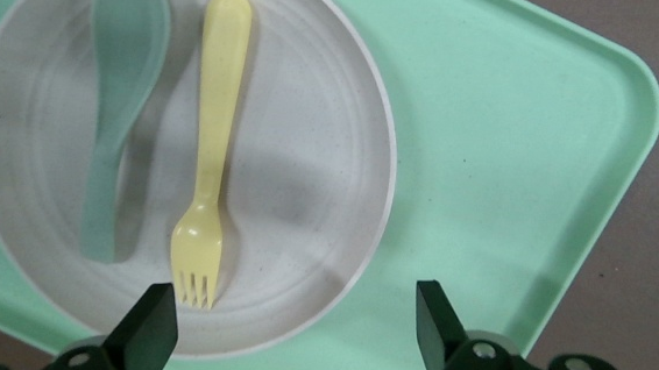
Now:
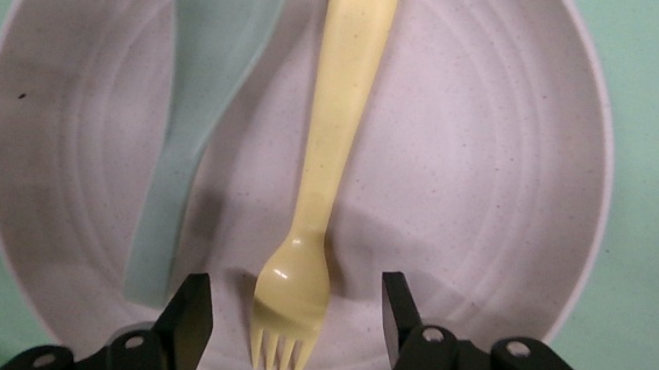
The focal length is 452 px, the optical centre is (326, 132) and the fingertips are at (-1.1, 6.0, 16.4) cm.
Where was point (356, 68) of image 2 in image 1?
[225, 81]
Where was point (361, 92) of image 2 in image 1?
[230, 98]
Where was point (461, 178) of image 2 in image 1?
[313, 153]
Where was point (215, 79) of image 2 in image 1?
[129, 95]
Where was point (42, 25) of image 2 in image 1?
[6, 68]
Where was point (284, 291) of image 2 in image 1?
[193, 243]
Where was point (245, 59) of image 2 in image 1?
[146, 82]
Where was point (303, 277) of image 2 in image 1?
[206, 232]
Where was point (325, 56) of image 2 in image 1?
[203, 73]
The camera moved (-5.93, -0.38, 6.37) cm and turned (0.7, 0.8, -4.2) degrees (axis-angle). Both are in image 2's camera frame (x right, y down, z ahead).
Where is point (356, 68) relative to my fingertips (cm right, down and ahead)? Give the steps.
Match in image 1: (225, 81)
Lens distortion: small
Corrected for the turn = (225, 81) rotated by (-0.7, -0.8, 4.2) degrees = (222, 79)
Disparity in x = 222 - 356 = -134 px
Pixels from centre = 222 - 326 = -104 px
Depth = (focal length × move right - pixels from centre × move ahead) / disparity = (452 × (-5.93) - (-104) × 6.37) / (-134) = (-2680.36 - (-662.48)) / (-134) = -2017.88 / (-134) = 15.1 cm
Right of the camera = (x - centre x) × depth / focal length = (356 - 326) × 15.1 / 452 = 1.0 cm
Down from the camera = (y - centre y) × depth / focal length = (68 - 132) × 15.1 / 452 = -2.1 cm
From the fingertips = (right, down, depth) - fingertips = (1.0, -2.1, 15.1) - (-1.1, 6.0, 16.4) = (2.1, -8.1, -1.3) cm
If I closed now, would that point be between the fingertips? no
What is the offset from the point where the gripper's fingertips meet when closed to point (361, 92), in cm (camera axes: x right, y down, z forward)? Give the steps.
Match in image 1: (230, 98)
Lens distortion: small
Corrected for the turn = (230, 98) rotated by (-0.7, -0.8, 4.2) degrees = (226, 96)
Disparity in x = 226 - 361 = -135 px
Pixels from centre = 226 - 326 = -100 px
Depth = (focal length × move right - pixels from centre × move ahead) / disparity = (452 × (-5.93) - (-100) × 6.37) / (-135) = (-2680.36 - (-637)) / (-135) = -2043.36 / (-135) = 15.1 cm
Right of the camera = (x - centre x) × depth / focal length = (361 - 326) × 15.1 / 452 = 1.2 cm
Down from the camera = (y - centre y) × depth / focal length = (92 - 132) × 15.1 / 452 = -1.3 cm
From the fingertips = (right, down, depth) - fingertips = (1.2, -1.3, 15.1) - (-1.1, 6.0, 16.4) = (2.3, -7.3, -1.3) cm
If I closed now, would that point be between the fingertips? no
